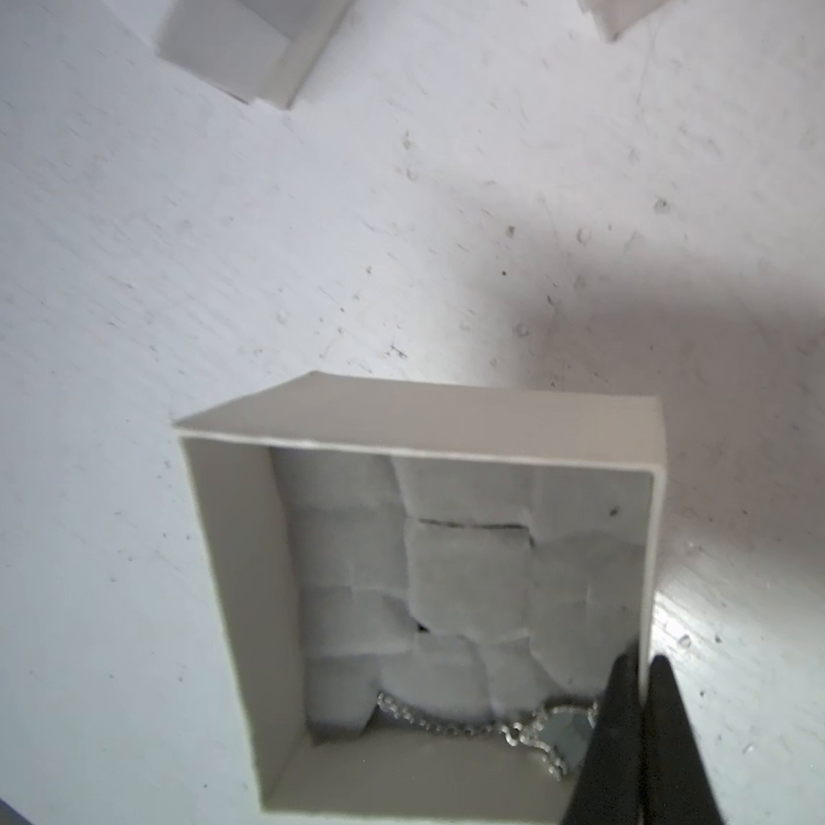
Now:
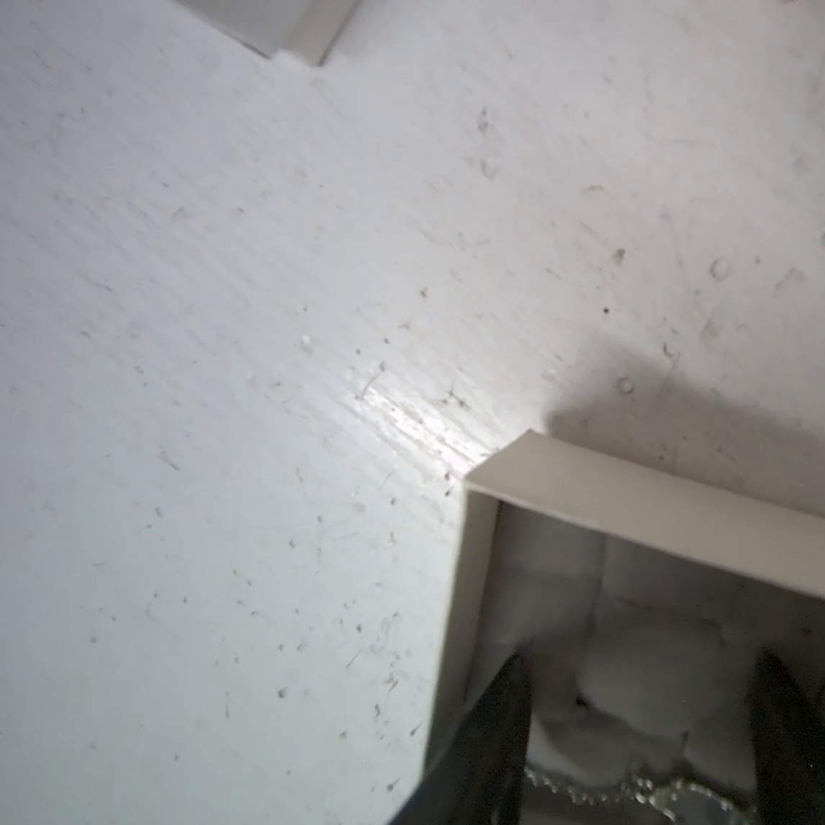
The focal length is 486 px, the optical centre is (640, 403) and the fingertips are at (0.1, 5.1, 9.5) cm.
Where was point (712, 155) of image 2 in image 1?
[571, 153]
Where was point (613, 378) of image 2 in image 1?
[513, 324]
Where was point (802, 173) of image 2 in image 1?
[635, 161]
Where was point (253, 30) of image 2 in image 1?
[236, 84]
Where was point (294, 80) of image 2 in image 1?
[269, 120]
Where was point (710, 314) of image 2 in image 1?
[579, 270]
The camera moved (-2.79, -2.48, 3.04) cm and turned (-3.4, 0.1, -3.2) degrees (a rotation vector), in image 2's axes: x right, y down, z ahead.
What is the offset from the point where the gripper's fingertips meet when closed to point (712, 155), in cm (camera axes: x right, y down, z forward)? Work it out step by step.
In image 1: (571, 153)
Lens distortion: small
Without the rotation = (571, 153) rotated by (3.4, -0.1, 3.2) degrees = (583, 112)
Shift in x = 583 - 712 = -129 px
Pixels from centre = 583 - 640 = -57 px
Depth = (focal length × move right - pixels from centre × move ahead) / shift = (486 × (-2.79) - (-57) × 3.04) / (-129) = (-1355.94 - (-173.28)) / (-129) = -1182.66 / (-129) = 9.2 cm
Right of the camera ≈ 1.4 cm
Down from the camera ≈ -4.4 cm
From the fingertips = (right, down, depth) - fingertips = (1.4, -4.4, 9.2) - (0.1, 5.1, 9.5) = (1.3, -9.5, -0.3) cm
If I closed now, would that point be between the fingertips? no
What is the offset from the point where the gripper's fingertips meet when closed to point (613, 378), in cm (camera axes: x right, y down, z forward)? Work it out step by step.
In image 1: (513, 324)
Lens distortion: small
Without the rotation = (513, 324) rotated by (3.4, -0.1, 3.2) degrees = (516, 287)
Shift in x = 516 - 613 = -97 px
Pixels from centre = 516 - 640 = -124 px
Depth = (focal length × move right - pixels from centre × move ahead) / shift = (486 × (-2.79) - (-124) × 3.04) / (-97) = (-1355.94 - (-376.96)) / (-97) = -978.98 / (-97) = 10.1 cm
Right of the camera = (x - centre x) × depth / focal length = (613 - 640) × 10.1 / 486 = -0.6 cm
Down from the camera = (y - centre y) × depth / focal length = (378 - 403) × 10.1 / 486 = -0.5 cm
From the fingertips = (right, down, depth) - fingertips = (-0.6, -0.5, 10.1) - (0.1, 5.1, 9.5) = (-0.7, -5.6, 0.6) cm
If I closed now, would that point be between the fingertips? no
